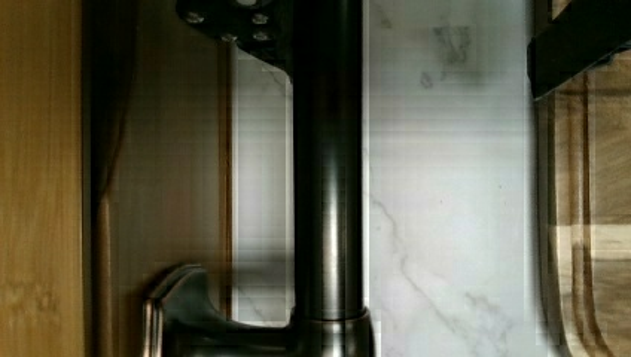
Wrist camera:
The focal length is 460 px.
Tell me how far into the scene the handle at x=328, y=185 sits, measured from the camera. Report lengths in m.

0.131 metres.

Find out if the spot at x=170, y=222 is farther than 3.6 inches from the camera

Yep.

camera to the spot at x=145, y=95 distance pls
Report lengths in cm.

12.3 centimetres.

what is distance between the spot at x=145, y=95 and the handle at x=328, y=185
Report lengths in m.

0.055 metres.

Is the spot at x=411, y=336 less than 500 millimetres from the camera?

Yep.

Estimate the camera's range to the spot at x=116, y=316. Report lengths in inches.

4.3 inches.

